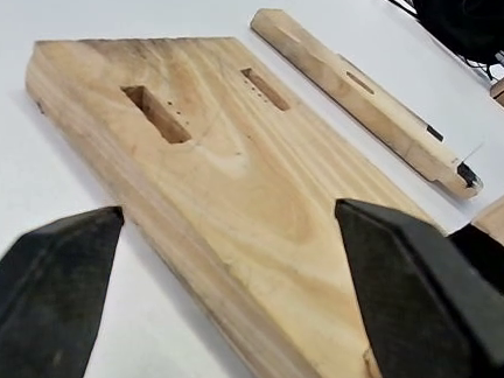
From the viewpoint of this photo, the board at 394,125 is 33.6 centimetres away.
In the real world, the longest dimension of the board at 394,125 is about 27.9 centimetres.
